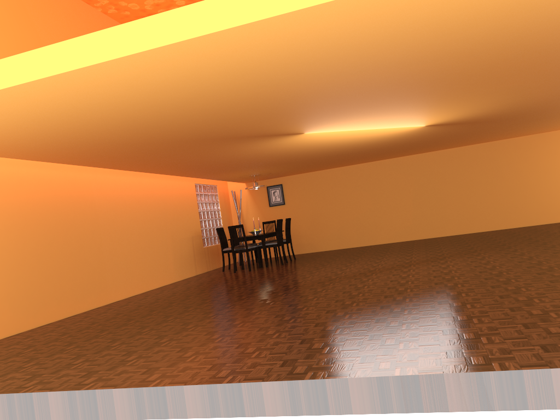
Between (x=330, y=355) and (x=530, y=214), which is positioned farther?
(x=530, y=214)

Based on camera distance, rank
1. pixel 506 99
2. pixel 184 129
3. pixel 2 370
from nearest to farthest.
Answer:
pixel 2 370 → pixel 184 129 → pixel 506 99

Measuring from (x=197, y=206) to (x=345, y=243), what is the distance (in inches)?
126

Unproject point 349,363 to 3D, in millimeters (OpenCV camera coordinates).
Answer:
(349, 768, 2428)

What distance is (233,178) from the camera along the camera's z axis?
9.33m

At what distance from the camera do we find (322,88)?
12.2ft

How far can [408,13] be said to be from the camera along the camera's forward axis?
2.49 metres

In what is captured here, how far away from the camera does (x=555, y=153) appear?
9100 mm

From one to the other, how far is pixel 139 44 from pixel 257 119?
2.05 m

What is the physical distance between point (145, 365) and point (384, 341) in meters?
1.44

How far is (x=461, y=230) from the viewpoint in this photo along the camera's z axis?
31.4 feet

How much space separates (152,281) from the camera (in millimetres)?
7454

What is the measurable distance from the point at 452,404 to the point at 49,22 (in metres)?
6.24

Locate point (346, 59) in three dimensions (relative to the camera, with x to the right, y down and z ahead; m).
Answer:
(0.43, -0.96, 3.10)

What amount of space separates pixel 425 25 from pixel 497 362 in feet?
5.87

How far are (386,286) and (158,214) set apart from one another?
14.8ft

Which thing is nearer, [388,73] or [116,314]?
[388,73]

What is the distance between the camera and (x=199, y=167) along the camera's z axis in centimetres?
718

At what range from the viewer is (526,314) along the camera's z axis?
2.89 meters

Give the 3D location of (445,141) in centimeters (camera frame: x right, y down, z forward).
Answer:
(284, -117, 829)

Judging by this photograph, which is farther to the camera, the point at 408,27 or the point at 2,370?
the point at 2,370

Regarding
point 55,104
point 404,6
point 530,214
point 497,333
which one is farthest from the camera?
point 530,214

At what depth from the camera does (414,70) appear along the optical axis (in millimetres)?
3579
